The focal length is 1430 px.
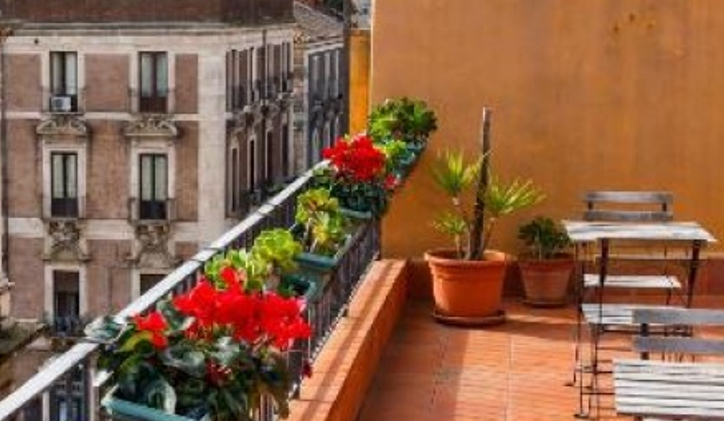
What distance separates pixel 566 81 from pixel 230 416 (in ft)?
20.0

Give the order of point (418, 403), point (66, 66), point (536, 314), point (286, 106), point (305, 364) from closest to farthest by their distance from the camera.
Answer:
point (305, 364)
point (418, 403)
point (536, 314)
point (66, 66)
point (286, 106)

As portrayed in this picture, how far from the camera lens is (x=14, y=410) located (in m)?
2.85

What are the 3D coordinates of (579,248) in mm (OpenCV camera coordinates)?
(1310, 229, 8594)

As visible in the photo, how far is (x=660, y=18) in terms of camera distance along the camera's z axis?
29.3ft

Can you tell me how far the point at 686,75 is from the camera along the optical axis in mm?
8957

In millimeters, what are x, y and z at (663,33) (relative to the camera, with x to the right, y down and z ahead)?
(1901, -1111, 8938)

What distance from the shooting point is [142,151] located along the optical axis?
31.3m

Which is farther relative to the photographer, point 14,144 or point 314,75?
point 314,75

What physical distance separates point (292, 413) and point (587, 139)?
14.6 feet

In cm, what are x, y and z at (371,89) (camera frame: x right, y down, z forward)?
(6, -76, 908)

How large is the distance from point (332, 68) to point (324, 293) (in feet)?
136

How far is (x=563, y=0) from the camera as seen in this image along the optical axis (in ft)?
29.3

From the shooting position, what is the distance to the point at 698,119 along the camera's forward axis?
8.99 m

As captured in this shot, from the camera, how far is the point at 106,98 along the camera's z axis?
3113 centimetres

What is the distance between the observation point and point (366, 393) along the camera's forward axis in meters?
6.54

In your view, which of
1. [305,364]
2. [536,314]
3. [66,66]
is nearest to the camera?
[305,364]

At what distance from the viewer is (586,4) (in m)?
8.92

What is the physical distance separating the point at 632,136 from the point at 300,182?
3197 millimetres

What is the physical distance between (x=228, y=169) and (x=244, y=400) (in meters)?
29.0

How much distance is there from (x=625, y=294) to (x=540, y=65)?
1.54 metres

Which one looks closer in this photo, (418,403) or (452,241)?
(418,403)

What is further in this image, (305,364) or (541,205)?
(541,205)
